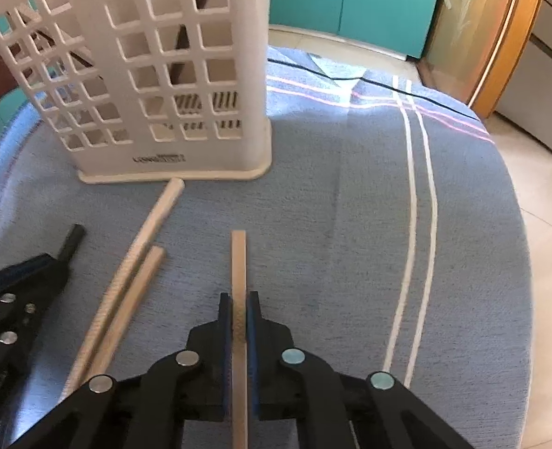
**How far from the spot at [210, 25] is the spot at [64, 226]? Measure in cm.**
Around 14.7 cm.

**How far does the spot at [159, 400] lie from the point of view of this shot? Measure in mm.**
Around 57 mm.

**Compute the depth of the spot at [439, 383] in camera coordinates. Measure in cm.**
Around 11.0 cm.

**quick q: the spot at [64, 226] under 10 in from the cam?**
Yes.

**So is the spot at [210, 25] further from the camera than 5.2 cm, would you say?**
Yes.

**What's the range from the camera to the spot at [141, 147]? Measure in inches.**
Around 5.8 in.

